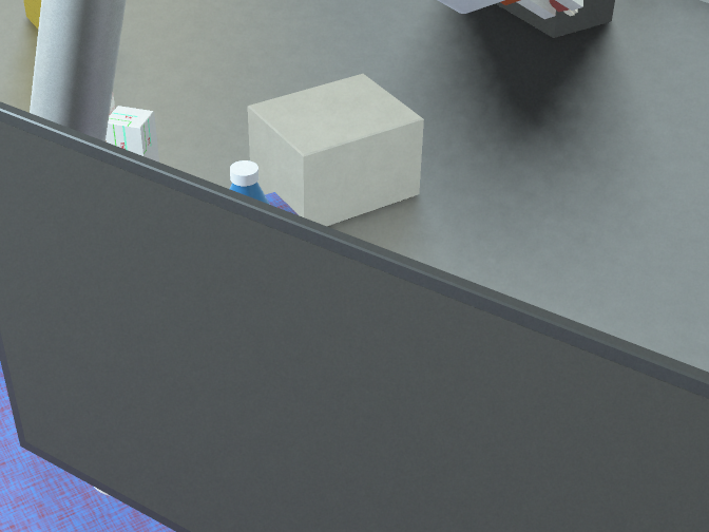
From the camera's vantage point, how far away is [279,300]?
0.644 metres

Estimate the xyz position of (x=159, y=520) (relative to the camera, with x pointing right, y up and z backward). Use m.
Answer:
(-0.149, -0.195, -0.858)

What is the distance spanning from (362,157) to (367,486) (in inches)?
88.11

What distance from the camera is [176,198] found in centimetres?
64.7

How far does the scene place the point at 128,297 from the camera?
0.725 metres

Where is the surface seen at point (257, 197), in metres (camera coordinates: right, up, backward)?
(-0.103, 0.072, -1.192)

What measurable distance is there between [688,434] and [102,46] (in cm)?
56.6

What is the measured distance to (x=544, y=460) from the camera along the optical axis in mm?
594

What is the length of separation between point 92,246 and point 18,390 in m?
0.210

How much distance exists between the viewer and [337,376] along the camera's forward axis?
65.1 centimetres

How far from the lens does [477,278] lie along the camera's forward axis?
2.791 m

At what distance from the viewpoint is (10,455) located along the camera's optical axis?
42.73 inches

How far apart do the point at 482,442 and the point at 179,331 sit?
21.5 centimetres

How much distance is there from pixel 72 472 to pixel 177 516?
0.111 m

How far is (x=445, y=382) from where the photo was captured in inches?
23.78

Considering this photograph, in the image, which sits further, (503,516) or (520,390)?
(503,516)

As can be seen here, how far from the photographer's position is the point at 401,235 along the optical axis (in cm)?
292.9

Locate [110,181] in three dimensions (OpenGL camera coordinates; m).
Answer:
(-0.146, 0.051, -0.672)

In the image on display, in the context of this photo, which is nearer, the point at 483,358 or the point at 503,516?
the point at 483,358

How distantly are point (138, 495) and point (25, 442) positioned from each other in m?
0.122
